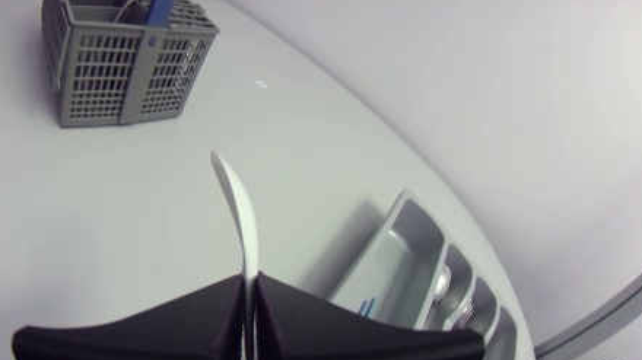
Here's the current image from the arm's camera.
**Question:** Can you measure point (73, 162) to point (133, 101)?
1: 17 cm
2: 8 cm
3: 33 cm
**Answer:** 2

**Question:** For this image, is point (364, 26) less than 50 cm away from the camera?
1: No
2: Yes
**Answer:** 1

**Question:** in the picture how much farther away point (133, 101) is than point (89, 277)
1: 2 cm
2: 9 cm
3: 5 cm
4: 18 cm
**Answer:** 2

**Question:** Let me check the distance from point (288, 76) to point (364, 26).
1: 24 cm
2: 15 cm
**Answer:** 1

**Question:** Which one is less deep in the scene, point (73, 162) or point (415, 24)?
1: point (415, 24)
2: point (73, 162)
**Answer:** 2

**Question:** Can you tell how far point (366, 0) is from the camera?
1: 32 cm
2: 67 cm
3: 292 cm
4: 139 cm
**Answer:** 2

